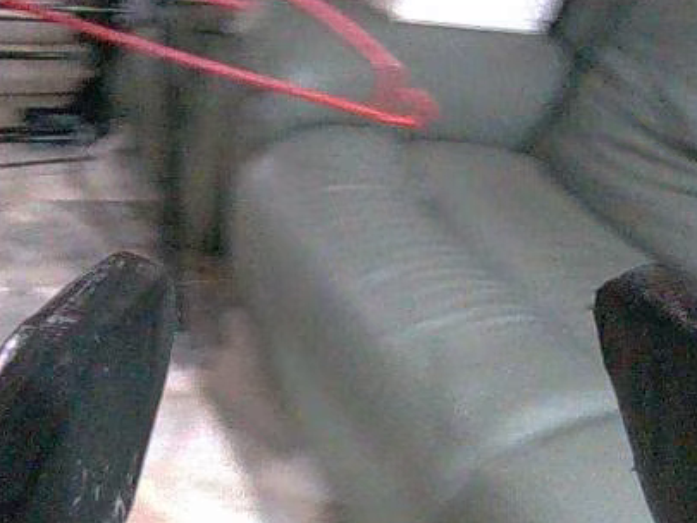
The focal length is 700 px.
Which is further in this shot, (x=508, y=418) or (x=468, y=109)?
(x=468, y=109)

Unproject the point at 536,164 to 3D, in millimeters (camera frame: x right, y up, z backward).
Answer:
(267, 138, -990)

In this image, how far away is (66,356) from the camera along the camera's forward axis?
0.069m

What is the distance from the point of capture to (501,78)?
93.5cm

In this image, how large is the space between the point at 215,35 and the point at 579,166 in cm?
53.2

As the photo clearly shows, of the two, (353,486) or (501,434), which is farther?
(353,486)

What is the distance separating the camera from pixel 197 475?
890 millimetres

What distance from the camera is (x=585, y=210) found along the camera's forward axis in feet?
3.021

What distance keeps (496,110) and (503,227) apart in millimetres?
203

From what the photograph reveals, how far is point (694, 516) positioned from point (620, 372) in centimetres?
2.0

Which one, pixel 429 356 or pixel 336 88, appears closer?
pixel 429 356

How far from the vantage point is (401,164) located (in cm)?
83.7

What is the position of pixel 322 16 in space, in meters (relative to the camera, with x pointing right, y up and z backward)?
(-0.033, 0.309, -0.867)

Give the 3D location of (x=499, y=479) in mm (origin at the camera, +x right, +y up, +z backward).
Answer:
(117, -168, -542)

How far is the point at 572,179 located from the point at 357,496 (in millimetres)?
547

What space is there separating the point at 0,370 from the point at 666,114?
3.123 feet

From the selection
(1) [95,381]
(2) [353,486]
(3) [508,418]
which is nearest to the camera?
(1) [95,381]

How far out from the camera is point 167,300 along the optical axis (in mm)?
98

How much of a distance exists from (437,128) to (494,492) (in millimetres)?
522

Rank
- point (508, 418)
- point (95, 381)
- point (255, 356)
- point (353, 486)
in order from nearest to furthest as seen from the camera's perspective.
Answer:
1. point (95, 381)
2. point (508, 418)
3. point (353, 486)
4. point (255, 356)

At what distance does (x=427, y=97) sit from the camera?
0.895 metres

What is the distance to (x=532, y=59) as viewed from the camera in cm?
96.0

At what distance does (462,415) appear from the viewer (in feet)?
1.917
